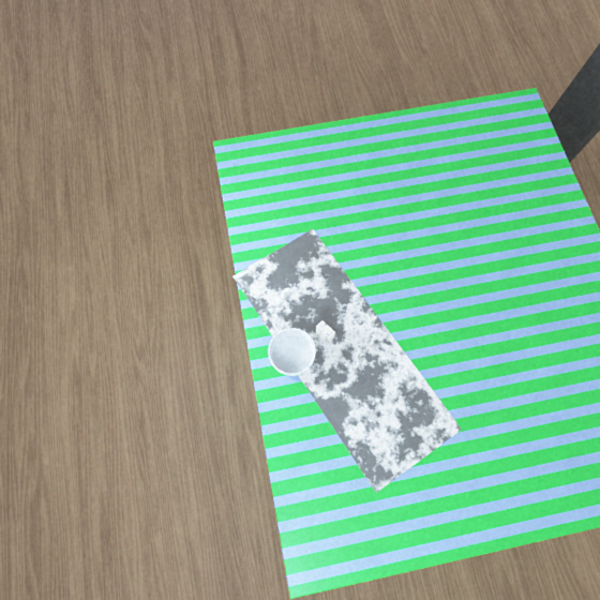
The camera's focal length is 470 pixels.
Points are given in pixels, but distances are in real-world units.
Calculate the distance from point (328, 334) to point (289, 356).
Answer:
116 mm
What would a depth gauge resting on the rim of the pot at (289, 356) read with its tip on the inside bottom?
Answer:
49 mm
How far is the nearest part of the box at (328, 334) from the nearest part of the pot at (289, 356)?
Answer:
28 mm
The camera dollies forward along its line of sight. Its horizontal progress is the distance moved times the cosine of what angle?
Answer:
72 degrees
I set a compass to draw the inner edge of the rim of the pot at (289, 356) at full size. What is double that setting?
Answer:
108 mm
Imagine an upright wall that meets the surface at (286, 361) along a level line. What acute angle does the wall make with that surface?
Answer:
90 degrees
